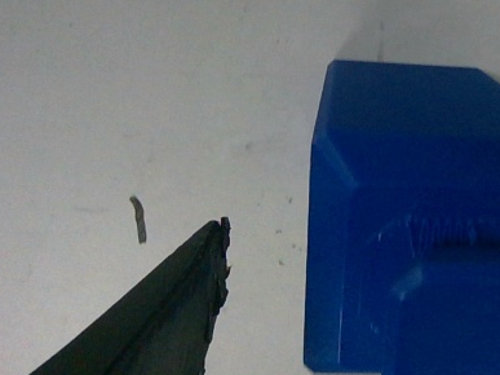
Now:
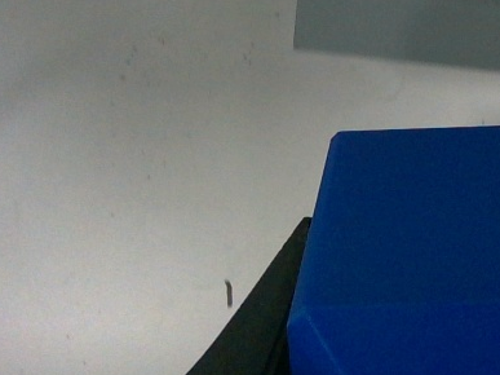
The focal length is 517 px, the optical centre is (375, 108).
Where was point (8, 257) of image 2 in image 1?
out of view
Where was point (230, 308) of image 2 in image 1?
[146, 246]
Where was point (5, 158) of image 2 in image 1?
out of view
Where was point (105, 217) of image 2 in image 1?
out of view
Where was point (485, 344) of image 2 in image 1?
on the gripper
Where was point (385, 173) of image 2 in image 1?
on the gripper
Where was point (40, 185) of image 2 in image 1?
out of view
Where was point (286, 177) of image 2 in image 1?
[221, 3]
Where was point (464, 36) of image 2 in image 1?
out of view
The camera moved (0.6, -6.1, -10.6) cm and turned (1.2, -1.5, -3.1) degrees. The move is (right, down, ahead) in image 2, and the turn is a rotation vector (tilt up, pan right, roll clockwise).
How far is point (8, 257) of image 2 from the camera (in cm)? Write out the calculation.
In image 1: out of view, so can't triangulate
Estimated depth ≈ 25.4 cm
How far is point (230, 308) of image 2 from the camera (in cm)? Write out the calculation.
In image 1: (146, 246)
Lens distortion: small
Corrected for the turn = (146, 246) rotated by (-1.2, 1.5, 3.1) degrees = (153, 244)
Parallax in x = 153 - 230 = -77 px
Pixels from centre = 153 - 375 = -222 px
Depth = (focal length · move right - pixels from centre · move ahead) / parallax = (517 · 0.6 - (-222) · (-10.6)) / (-77) = (310.2 - 2353.2) / (-77) = -2043 / (-77) = 26.5 cm
